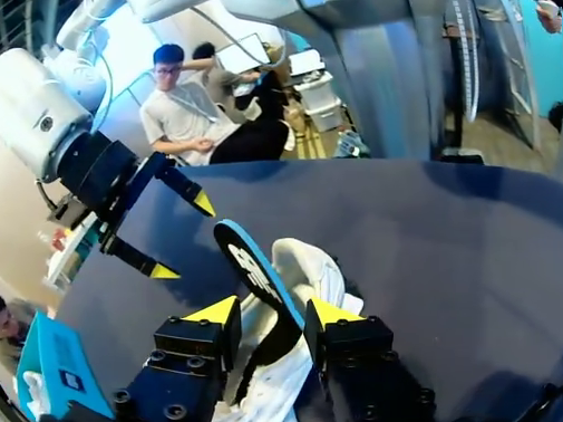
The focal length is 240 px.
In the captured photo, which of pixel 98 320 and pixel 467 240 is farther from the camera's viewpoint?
pixel 98 320

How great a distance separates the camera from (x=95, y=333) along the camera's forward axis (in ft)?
1.260

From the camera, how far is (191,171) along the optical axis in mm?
687

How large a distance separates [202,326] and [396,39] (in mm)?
630

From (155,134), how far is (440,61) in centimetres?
142.7

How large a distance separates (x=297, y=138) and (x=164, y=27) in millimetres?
1794

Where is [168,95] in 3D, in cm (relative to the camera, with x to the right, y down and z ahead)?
(-66.5, -68.6, 116.5)

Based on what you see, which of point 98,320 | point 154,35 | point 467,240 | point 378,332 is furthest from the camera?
point 154,35

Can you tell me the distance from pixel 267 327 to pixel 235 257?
0.103 m

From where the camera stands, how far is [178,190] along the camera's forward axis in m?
0.271

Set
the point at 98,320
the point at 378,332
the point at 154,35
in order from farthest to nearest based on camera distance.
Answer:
the point at 154,35
the point at 98,320
the point at 378,332

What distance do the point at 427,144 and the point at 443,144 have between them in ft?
0.609

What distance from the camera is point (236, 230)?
15.3 centimetres

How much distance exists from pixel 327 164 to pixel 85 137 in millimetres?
394

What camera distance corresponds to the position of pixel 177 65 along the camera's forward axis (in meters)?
1.069

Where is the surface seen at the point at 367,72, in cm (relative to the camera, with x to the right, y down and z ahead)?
(22.3, -35.5, 50.2)

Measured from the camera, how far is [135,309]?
387mm

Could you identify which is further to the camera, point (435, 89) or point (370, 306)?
point (435, 89)

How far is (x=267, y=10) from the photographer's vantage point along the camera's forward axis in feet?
1.316

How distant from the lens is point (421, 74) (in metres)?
0.467

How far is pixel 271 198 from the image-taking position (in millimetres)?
442

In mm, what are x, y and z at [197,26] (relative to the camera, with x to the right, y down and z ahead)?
(-902, -2027, 1878)

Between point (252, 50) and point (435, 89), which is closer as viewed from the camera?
point (435, 89)
